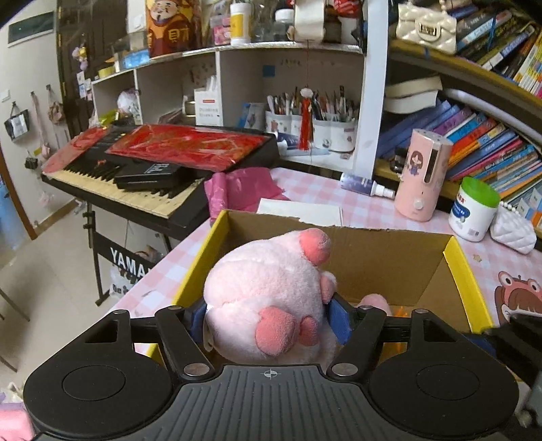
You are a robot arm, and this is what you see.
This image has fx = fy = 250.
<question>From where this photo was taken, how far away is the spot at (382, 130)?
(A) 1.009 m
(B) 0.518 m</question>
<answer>(B)</answer>
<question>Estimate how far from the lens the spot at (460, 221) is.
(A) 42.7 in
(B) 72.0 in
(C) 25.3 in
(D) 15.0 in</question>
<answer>(D)</answer>
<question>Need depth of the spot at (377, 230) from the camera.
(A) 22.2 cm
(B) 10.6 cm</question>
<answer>(A)</answer>
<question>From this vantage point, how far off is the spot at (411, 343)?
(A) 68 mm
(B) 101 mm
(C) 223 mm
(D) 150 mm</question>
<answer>(A)</answer>
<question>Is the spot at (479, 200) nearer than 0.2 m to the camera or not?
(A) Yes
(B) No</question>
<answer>(B)</answer>
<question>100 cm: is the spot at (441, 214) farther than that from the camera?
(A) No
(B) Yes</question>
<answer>(A)</answer>
